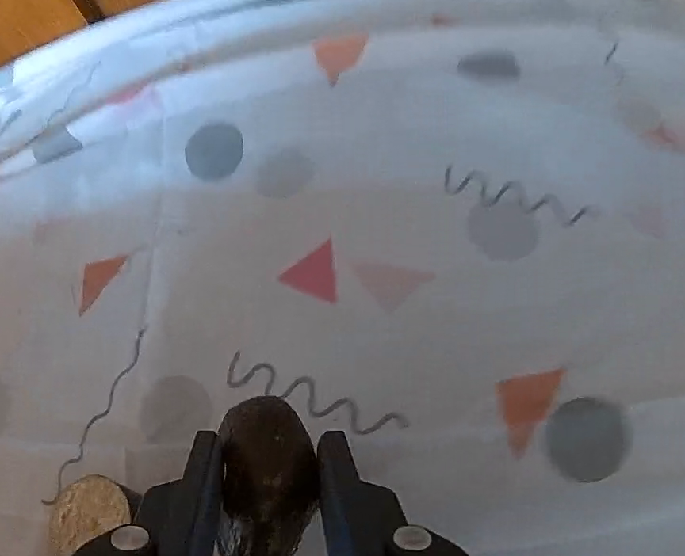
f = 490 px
What's the distance to point (644, 515) from the camera position? (Unit: inches) Reply in plain English.
=> The scene depth at point (644, 515) is 4.8 inches.
Is point (323, 347) in excess of 9 inches from the lens? Answer yes or no.
=> no
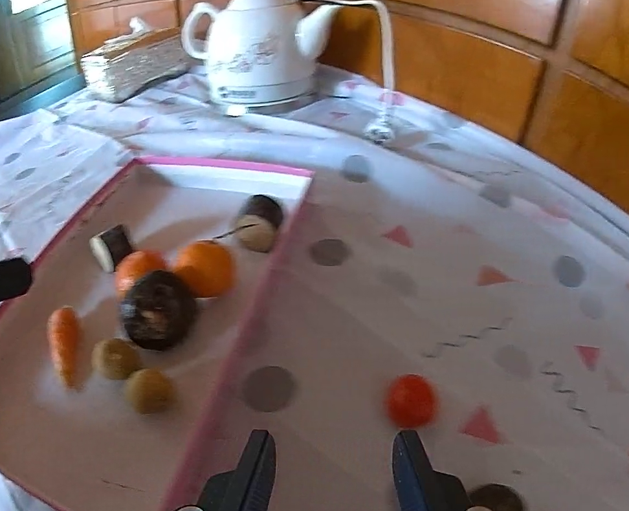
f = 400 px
What's the distance to point (380, 239) from the camera position? (Unit: inches) Reply in plain English.
=> The scene depth at point (380, 239) is 12.5 inches.
Is point (342, 184) in excess of 9 inches from the lens? Answer yes or no.
=> yes
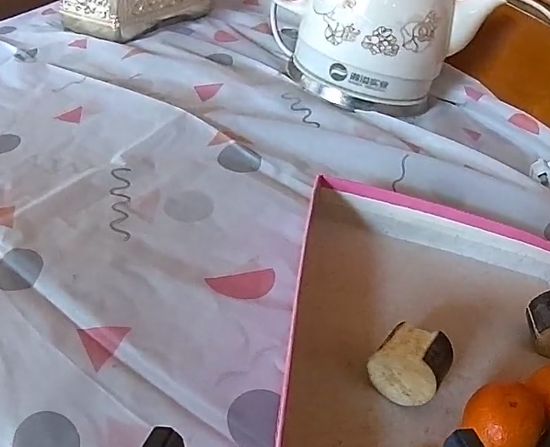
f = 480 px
What's the distance to point (66, 284) from the camera position? (Unit: inches) Reply in plain English.
=> The scene depth at point (66, 284) is 8.7 inches.
Is point (248, 351) in excess of 20 inches from the lens? Answer yes or no.
=> no
